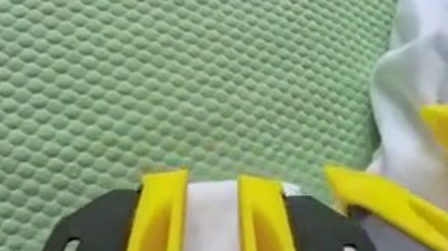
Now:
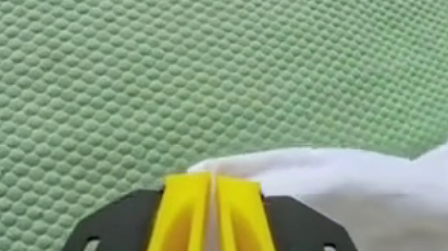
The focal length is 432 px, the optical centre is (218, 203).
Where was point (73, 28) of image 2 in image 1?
[4, 20]
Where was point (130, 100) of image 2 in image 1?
[64, 109]
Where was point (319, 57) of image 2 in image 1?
[291, 65]
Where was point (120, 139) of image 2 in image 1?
[51, 154]
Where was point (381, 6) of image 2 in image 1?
[363, 11]
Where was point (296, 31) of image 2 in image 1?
[266, 34]
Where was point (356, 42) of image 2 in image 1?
[333, 49]
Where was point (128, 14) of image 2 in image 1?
[70, 6]
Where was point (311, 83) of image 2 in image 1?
[280, 95]
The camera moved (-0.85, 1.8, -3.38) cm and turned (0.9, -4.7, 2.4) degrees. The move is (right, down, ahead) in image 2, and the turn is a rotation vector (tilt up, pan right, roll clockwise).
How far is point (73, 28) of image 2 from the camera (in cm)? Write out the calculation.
Match in image 1: (4, 20)
Lens distortion: too large to triangulate
Depth by eye ≈ 22.0 cm
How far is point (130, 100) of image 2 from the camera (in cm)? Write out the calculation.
Match in image 1: (64, 109)
Lens distortion: too large to triangulate
Depth by eye ≈ 22.8 cm
